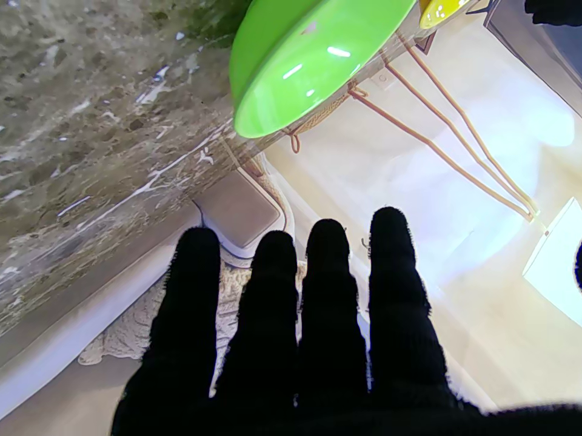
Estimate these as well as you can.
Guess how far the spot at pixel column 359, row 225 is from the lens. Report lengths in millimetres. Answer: Close to 530 millimetres.
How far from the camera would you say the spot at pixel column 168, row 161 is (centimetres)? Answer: I'd say 31.7 centimetres.
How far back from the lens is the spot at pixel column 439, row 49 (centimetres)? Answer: About 70.8 centimetres.
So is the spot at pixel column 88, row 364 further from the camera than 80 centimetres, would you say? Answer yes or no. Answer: no
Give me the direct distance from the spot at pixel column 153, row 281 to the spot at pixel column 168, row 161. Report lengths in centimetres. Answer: It's about 23.1 centimetres.
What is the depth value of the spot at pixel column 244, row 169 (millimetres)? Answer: 528 millimetres or so.
